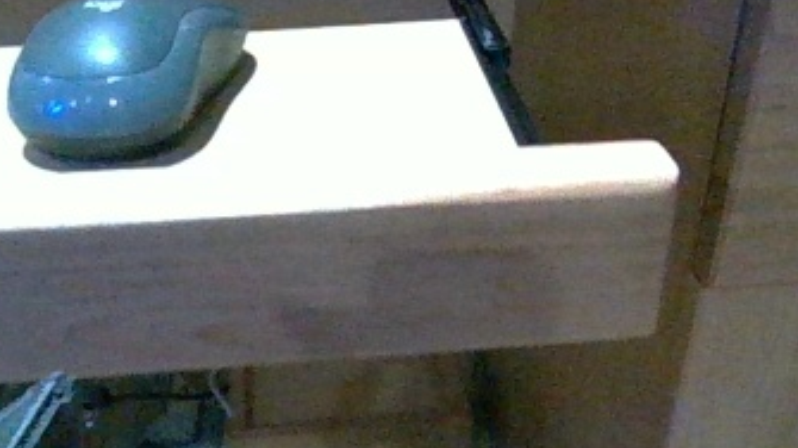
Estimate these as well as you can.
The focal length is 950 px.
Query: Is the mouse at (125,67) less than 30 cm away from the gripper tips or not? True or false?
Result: True
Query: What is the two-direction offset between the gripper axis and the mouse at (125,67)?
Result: Left by 7.6 cm and down by 2.4 cm
